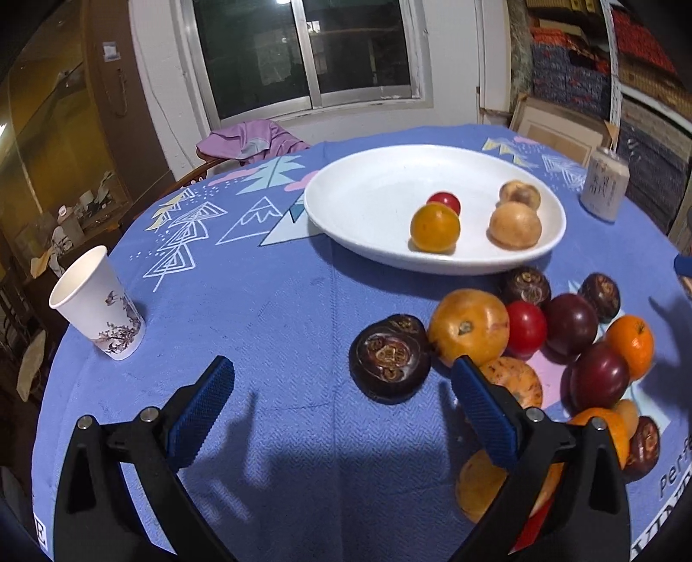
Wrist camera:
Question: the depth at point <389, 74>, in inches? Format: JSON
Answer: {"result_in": 41.8}

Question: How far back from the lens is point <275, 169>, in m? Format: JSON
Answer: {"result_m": 0.400}

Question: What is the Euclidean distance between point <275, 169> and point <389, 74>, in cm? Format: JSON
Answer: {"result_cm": 119.0}

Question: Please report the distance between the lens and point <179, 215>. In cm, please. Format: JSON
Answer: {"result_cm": 35.6}

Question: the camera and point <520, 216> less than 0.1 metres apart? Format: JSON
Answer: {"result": false}

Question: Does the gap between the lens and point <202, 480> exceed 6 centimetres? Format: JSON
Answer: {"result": true}

